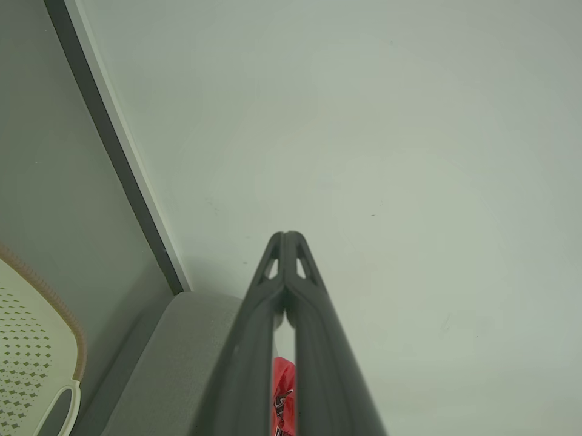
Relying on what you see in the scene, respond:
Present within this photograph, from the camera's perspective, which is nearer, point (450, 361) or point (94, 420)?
point (94, 420)

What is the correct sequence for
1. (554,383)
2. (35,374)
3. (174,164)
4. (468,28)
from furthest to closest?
(554,383) > (174,164) > (468,28) > (35,374)

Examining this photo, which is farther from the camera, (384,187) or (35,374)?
(384,187)

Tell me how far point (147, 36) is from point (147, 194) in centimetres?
32.6

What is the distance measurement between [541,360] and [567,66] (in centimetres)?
78.8

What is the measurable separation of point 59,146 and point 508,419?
1432 millimetres

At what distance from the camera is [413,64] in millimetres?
532

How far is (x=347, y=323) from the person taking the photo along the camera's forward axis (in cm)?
88.2

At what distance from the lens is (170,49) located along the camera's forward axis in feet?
1.72

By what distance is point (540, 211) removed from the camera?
0.61 metres

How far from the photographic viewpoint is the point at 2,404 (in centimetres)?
36.5

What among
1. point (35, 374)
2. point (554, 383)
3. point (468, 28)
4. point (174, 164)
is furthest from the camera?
point (554, 383)

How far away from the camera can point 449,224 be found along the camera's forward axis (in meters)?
0.69

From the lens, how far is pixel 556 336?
77.0 cm

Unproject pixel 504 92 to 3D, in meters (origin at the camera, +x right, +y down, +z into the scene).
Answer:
(0.400, -0.235, 0.548)

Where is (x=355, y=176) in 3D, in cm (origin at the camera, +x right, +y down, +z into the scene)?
(14.4, -9.1, 65.0)

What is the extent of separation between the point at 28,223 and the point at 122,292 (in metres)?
0.28

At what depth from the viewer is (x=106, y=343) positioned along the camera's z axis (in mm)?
622

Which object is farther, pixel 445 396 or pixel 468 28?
pixel 445 396

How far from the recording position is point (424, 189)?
0.66 meters

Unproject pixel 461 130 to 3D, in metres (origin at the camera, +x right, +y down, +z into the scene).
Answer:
(0.340, -0.175, 0.589)

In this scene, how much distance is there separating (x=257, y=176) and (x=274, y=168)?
4.2cm

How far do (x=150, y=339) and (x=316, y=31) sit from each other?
748 mm
